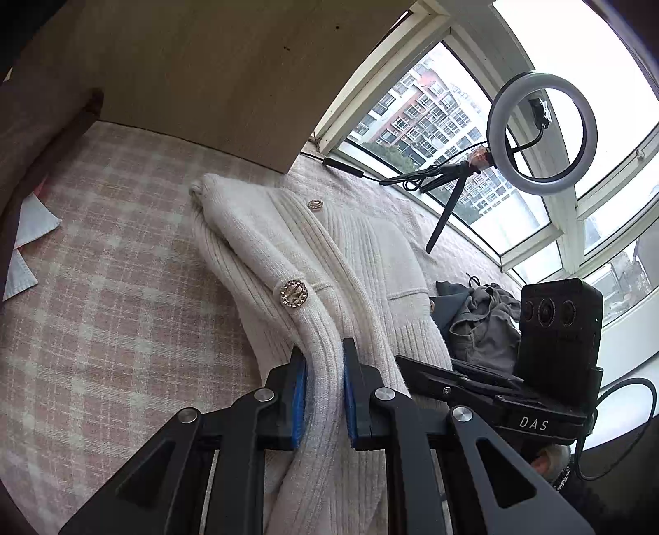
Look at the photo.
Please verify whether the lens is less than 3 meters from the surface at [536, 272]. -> yes
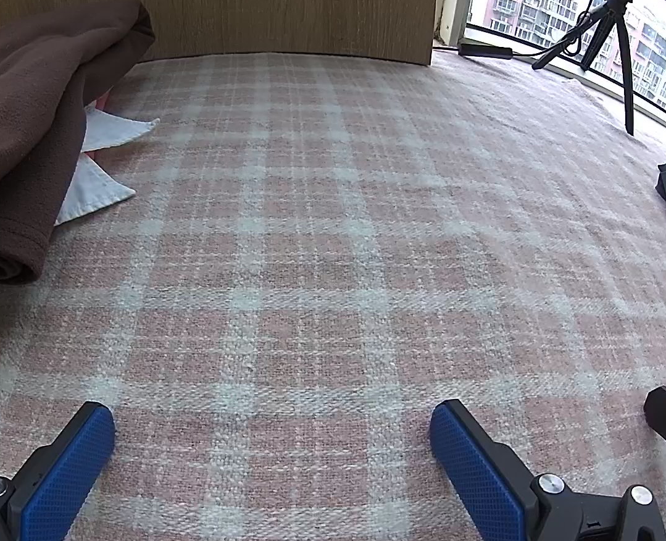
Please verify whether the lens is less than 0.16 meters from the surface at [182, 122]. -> no
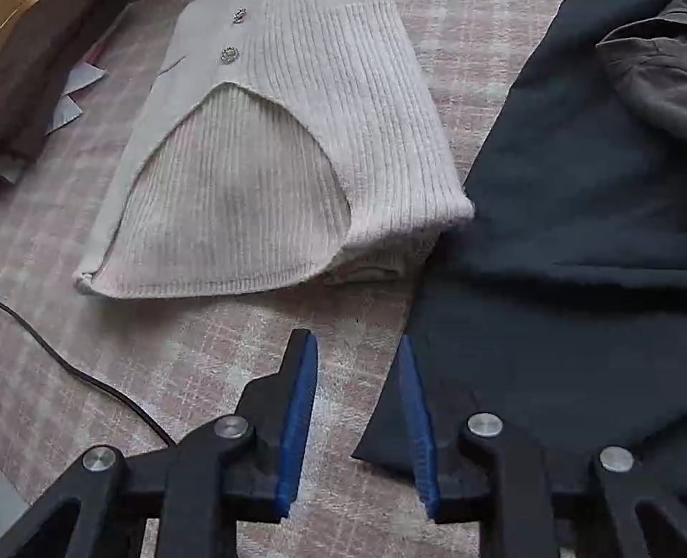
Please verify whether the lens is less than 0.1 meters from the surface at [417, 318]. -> no
